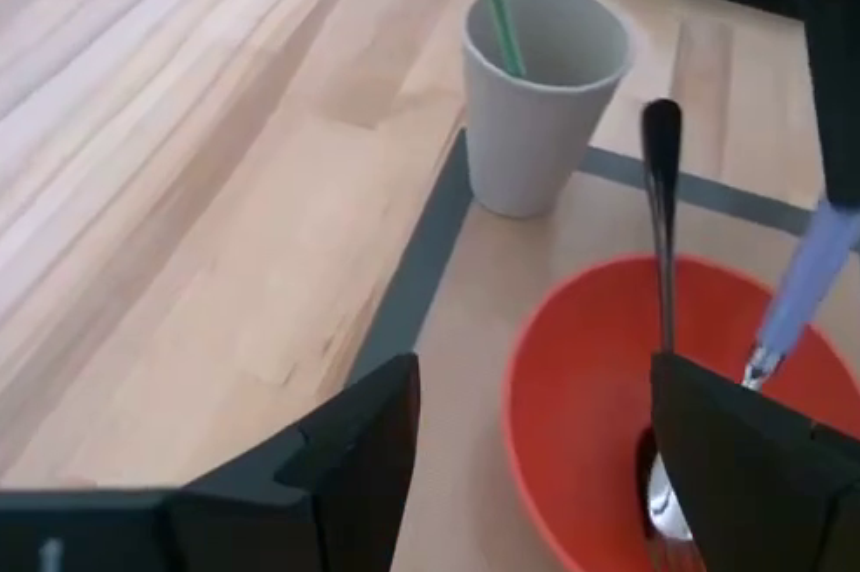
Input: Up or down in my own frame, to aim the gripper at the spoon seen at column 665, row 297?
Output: down
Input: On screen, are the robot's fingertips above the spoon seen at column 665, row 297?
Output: no
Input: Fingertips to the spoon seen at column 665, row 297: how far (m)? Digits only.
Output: 0.149
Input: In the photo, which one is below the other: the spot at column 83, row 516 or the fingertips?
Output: the spot at column 83, row 516
